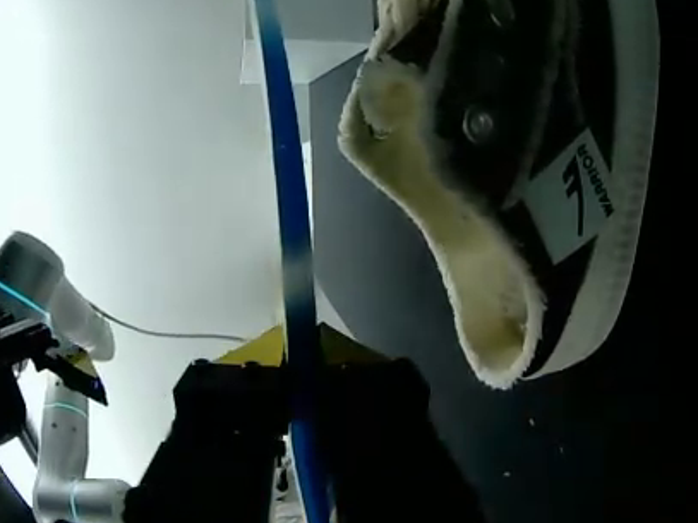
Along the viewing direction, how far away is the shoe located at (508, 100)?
87 millimeters

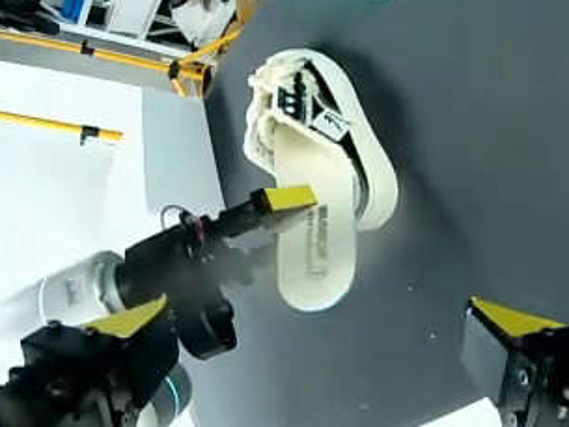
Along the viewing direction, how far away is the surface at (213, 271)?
336 millimeters

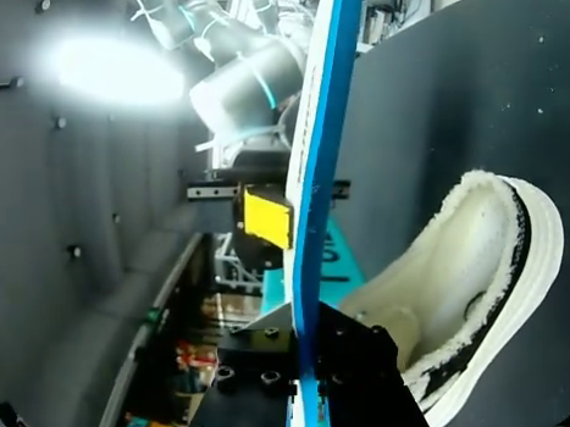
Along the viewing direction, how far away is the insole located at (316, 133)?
66 millimeters

